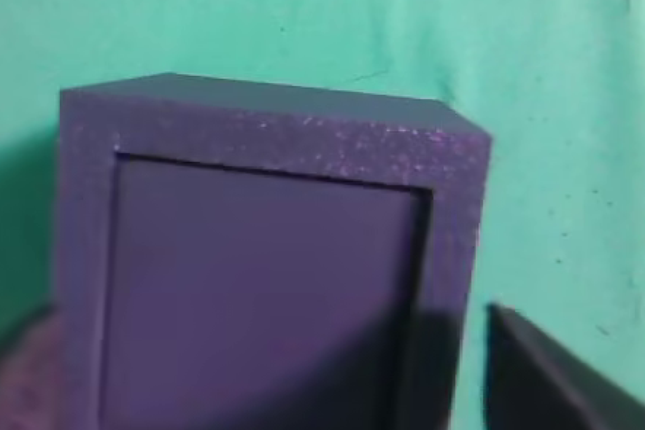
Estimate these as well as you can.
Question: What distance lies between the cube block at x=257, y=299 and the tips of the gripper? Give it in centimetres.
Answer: 2.4 centimetres

